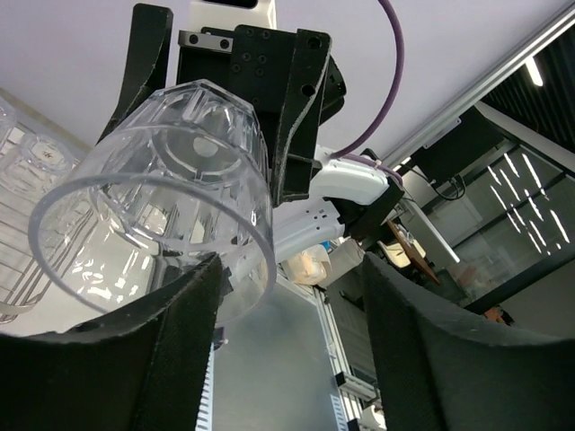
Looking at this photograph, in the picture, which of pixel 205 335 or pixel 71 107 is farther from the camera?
pixel 71 107

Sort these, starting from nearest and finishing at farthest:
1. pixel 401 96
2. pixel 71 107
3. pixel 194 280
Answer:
pixel 194 280
pixel 71 107
pixel 401 96

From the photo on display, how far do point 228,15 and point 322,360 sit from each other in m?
0.82

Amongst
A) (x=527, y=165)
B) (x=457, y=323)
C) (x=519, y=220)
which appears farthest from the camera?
(x=527, y=165)

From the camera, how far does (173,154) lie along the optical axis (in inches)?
4.92

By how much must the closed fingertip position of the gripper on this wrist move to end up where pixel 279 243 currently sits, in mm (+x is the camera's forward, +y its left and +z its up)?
(400, 18, -23)

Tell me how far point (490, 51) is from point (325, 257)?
0.67 meters

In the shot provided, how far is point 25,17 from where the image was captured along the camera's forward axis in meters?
0.57

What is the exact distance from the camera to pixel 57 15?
574mm

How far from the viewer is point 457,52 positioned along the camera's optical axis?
0.72 meters

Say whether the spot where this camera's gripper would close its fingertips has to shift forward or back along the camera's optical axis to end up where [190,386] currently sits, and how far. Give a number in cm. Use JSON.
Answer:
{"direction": "back", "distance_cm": 4.3}

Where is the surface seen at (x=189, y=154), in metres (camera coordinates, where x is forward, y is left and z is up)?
(0.128, 0.038, 0.023)

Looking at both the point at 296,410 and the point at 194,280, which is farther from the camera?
the point at 296,410

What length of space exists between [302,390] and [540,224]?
4.83 m

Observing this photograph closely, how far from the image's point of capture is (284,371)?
739mm

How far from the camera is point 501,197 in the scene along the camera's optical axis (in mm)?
4907

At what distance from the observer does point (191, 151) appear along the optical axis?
0.13m

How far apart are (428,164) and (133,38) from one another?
923mm

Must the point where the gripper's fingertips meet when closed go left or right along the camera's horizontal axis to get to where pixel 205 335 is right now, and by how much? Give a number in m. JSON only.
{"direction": "left", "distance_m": 0.029}

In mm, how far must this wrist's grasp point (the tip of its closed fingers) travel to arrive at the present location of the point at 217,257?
29

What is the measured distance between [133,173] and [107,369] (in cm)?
6.7

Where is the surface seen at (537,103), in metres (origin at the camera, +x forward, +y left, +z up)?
(4.275, -3.009, 1.393)

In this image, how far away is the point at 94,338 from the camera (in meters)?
0.07

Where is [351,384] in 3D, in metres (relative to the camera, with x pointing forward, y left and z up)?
(0.864, -0.146, -0.414)

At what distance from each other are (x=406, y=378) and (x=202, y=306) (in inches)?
2.67

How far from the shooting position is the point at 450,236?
16.499ft

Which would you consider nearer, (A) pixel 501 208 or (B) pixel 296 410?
(B) pixel 296 410
